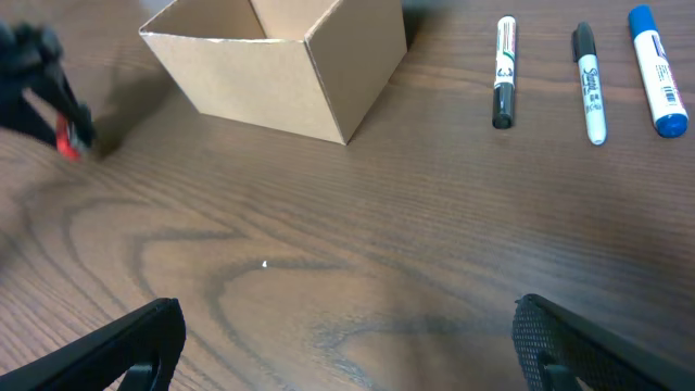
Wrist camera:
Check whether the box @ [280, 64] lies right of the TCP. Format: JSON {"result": false}
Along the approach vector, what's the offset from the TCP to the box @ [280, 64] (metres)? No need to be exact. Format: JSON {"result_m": 0.19}
